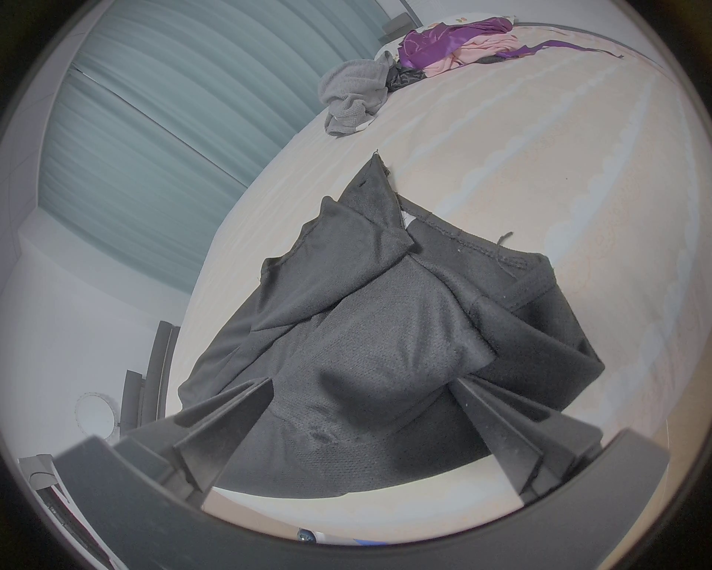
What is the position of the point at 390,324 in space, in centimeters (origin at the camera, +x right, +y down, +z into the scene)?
(1.8, 2.1, 10.1)

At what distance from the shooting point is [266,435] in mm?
122

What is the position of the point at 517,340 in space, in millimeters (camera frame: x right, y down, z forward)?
(68, 23, 64)

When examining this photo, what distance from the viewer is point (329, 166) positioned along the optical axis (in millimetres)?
292

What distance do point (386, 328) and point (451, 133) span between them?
0.663 feet

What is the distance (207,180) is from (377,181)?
173.0 cm

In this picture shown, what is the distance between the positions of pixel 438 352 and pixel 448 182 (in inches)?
5.05

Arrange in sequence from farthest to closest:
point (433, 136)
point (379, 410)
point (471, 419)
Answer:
point (433, 136) → point (379, 410) → point (471, 419)

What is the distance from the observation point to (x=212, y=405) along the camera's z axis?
5.4 cm

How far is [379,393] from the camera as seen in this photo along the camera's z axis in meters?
0.086

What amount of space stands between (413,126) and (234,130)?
4.969ft

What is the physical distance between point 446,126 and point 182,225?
211.1 cm

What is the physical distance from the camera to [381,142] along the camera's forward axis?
0.222 meters

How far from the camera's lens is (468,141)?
0.441 feet

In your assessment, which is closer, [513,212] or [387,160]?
[513,212]

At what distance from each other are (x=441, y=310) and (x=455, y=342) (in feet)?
0.058

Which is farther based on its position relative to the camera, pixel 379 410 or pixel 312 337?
pixel 312 337

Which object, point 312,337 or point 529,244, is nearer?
point 529,244

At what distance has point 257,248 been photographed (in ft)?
1.092

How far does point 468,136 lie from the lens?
0.137 metres

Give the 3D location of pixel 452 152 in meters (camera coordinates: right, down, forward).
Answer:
(0.087, -0.120, 0.141)

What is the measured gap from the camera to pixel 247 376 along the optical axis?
18.0cm

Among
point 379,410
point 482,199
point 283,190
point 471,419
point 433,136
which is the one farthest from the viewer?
point 283,190
